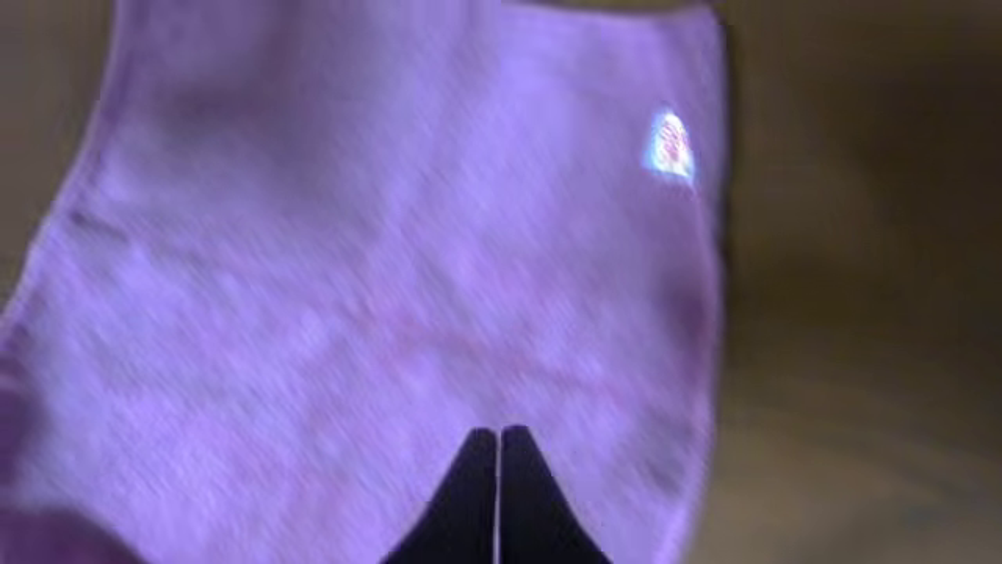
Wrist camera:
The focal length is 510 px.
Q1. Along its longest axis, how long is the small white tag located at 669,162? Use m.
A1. It's 0.02 meters long.

